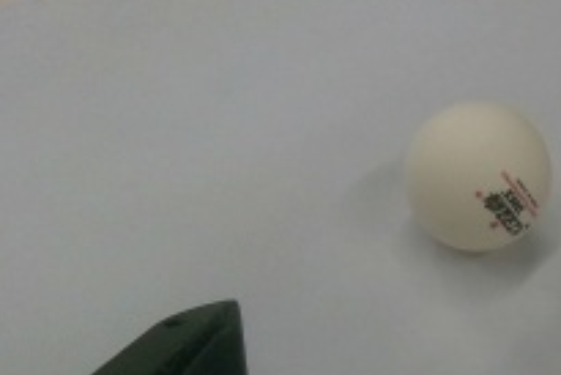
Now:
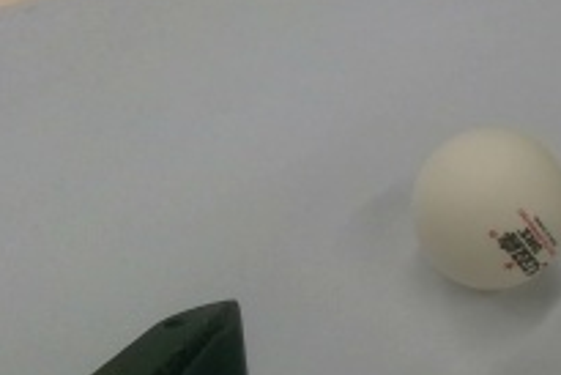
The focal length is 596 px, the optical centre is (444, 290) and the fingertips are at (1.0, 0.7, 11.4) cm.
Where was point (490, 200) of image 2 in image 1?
[475, 164]
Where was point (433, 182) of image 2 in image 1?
[422, 149]
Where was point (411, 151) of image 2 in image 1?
[402, 131]
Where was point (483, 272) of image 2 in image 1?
[469, 232]
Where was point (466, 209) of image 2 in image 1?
[453, 173]
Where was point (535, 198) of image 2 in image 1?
[517, 162]
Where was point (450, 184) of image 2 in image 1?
[438, 151]
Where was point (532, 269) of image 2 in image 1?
[515, 229]
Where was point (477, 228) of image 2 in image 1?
[464, 190]
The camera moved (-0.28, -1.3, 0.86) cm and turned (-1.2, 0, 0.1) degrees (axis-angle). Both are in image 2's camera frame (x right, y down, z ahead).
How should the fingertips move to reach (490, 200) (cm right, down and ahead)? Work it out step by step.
Match in image 1: (475, 164)
Lens distortion: small
Without the rotation = (475, 164) rotated by (1.2, 0, -0.1) degrees = (475, 151)
Shift in y = 151 - 200 = -49 px
Pixels from centre = 151 - 290 = -139 px
Depth = (focal length * move down - pixels from centre * move ahead) / shift = (596 * (-1.3) - (-139) * 0.86) / (-49) = (-774.8 - (-119.54)) / (-49) = -655.26 / (-49) = 13.4 cm
Right of the camera = (x - centre x) * depth / focal length = (490 - 444) * 13.4 / 596 = 1.0 cm
Down from the camera = (y - centre y) * depth / focal length = (200 - 290) * 13.4 / 596 = -2.0 cm
Offset = (right, down, depth) - fingertips = (1.0, -2.0, 13.4) - (1.0, 0.7, 11.4) = (0.0, -2.7, 2.0) cm
Between the fingers? no
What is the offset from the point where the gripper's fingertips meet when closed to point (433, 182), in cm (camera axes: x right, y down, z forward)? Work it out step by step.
Match in image 1: (422, 149)
Lens distortion: small
Without the rotation = (422, 149) rotated by (1.2, 0, -0.1) degrees = (422, 136)
Shift in y = 136 - 182 = -46 px
Pixels from centre = 136 - 290 = -154 px
Depth = (focal length * move down - pixels from centre * move ahead) / shift = (596 * (-1.3) - (-154) * 0.86) / (-46) = (-774.8 - (-132.44)) / (-46) = -642.36 / (-46) = 14.0 cm
Right of the camera = (x - centre x) * depth / focal length = (433 - 444) * 14.0 / 596 = -0.3 cm
Down from the camera = (y - centre y) * depth / focal length = (182 - 290) * 14.0 / 596 = -2.5 cm
Offset = (right, down, depth) - fingertips = (-0.3, -2.5, 14.0) - (1.0, 0.7, 11.4) = (-1.3, -3.2, 2.6) cm
Between the fingers? no
